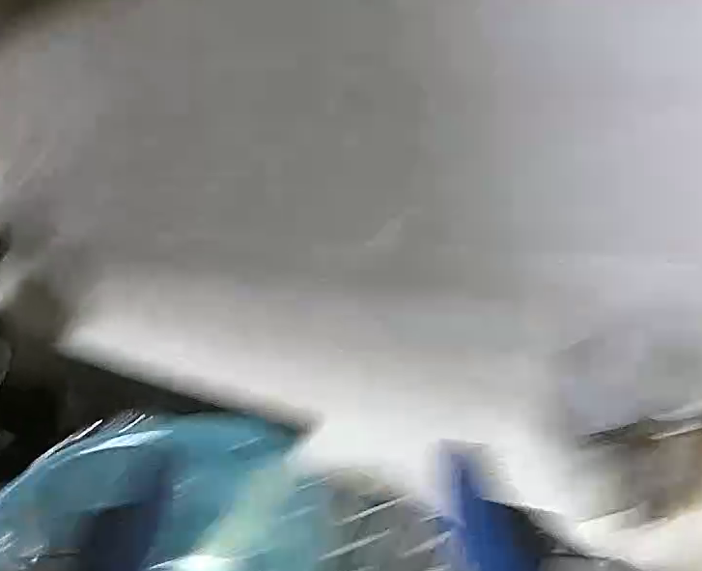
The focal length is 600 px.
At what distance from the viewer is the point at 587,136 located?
12.71 inches

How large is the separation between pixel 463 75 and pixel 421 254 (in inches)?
5.80

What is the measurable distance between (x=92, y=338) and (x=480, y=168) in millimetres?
572

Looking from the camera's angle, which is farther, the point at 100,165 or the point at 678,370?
the point at 100,165

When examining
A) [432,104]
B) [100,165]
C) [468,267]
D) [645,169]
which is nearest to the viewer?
[645,169]

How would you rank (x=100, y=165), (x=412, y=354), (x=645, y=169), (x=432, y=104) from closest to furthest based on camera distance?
(x=645, y=169) → (x=432, y=104) → (x=412, y=354) → (x=100, y=165)

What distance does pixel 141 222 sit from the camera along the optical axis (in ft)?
2.013

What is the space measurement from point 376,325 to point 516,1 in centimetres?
30.2

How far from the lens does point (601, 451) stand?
320mm

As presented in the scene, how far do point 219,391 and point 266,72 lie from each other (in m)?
0.316

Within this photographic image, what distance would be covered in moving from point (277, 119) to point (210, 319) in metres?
0.282

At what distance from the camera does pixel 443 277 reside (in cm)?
44.6

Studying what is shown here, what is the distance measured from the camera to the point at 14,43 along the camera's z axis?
21.21 inches

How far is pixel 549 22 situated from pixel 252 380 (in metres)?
0.426

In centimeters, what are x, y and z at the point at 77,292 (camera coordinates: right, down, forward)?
(-39.9, 0.8, 80.4)

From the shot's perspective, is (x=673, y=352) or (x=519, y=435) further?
(x=519, y=435)

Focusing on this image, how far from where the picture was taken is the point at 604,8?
271 millimetres

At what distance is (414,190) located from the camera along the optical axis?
41.5 cm

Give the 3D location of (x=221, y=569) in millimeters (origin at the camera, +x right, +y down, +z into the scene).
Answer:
(-93, 209, 393)

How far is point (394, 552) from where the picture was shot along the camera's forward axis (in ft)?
1.250

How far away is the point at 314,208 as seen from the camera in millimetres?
475

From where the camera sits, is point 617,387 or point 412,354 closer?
point 617,387

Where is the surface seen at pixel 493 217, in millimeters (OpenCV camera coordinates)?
(97, -46, 392)
